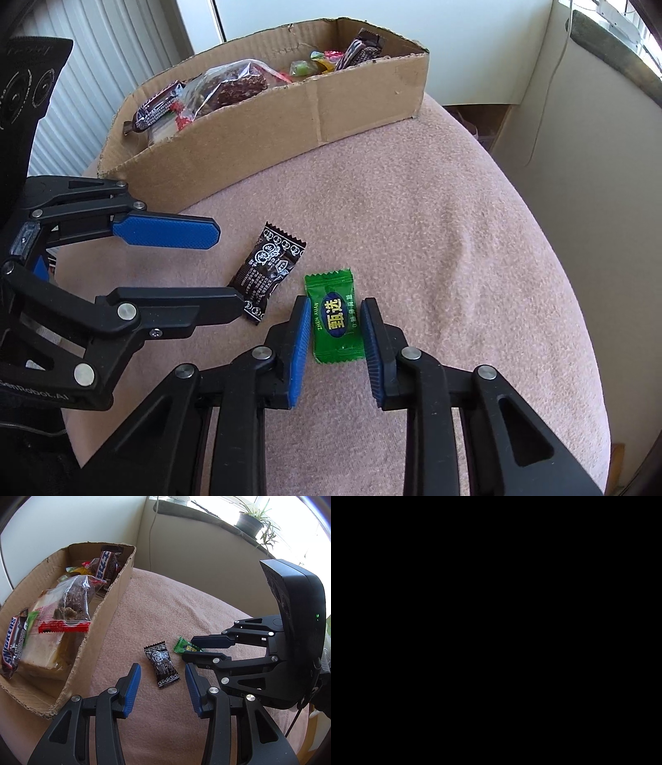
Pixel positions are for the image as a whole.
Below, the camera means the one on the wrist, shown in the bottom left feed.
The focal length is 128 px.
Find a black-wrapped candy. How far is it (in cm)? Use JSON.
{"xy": [163, 665], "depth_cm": 14.1}
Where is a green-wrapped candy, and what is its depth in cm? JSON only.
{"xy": [183, 646], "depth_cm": 16.8}
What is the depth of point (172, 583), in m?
0.243
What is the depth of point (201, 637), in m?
0.163
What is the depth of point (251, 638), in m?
0.127
